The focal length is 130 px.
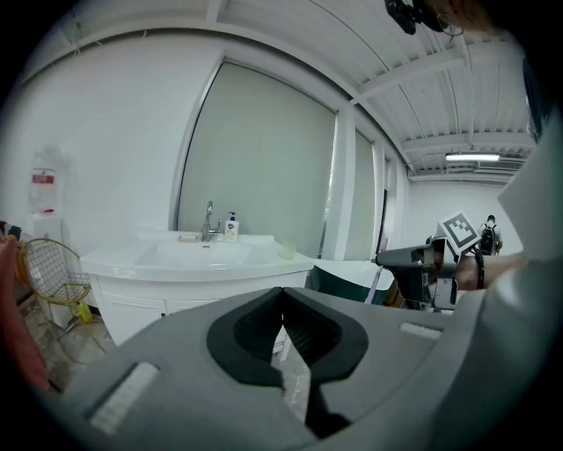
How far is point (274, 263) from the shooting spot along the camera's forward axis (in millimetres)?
556

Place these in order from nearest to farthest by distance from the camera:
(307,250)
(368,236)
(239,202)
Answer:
1. (239,202)
2. (307,250)
3. (368,236)

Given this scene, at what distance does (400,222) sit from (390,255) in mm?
3651

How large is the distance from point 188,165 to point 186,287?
2.860 ft

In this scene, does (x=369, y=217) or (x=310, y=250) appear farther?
(x=369, y=217)

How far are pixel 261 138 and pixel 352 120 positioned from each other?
1404mm

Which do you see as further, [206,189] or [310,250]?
[310,250]

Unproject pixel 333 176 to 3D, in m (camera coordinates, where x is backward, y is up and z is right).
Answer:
(-1.529, 0.599, 0.645)

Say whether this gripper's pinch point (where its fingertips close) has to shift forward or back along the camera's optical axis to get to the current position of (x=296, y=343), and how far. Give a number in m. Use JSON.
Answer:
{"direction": "back", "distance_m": 0.028}

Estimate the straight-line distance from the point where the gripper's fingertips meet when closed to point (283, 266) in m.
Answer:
0.473

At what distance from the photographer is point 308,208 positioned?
139.7cm

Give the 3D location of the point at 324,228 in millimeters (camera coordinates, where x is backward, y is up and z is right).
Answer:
(-1550, -45, 510)

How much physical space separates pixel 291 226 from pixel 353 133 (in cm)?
153.9

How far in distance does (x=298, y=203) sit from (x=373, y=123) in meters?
2.126

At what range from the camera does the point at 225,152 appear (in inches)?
37.02

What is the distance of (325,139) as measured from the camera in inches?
56.61

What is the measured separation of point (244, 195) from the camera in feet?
3.470

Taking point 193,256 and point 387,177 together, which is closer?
point 193,256

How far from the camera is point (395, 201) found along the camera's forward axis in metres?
2.355

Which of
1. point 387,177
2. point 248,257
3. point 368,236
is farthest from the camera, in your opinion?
point 387,177

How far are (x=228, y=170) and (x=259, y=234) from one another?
0.601m

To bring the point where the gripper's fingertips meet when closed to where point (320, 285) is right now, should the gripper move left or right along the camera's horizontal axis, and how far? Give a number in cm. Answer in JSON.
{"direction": "right", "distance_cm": 29.5}

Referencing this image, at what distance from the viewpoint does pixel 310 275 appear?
3.463ft

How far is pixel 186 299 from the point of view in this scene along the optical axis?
0.394 meters

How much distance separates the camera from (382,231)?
2505 mm

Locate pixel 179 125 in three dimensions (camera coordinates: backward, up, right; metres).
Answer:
(-0.623, 0.660, -0.681)

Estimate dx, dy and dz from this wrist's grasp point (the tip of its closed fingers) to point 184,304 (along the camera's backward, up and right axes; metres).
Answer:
(-0.283, -0.249, -0.379)
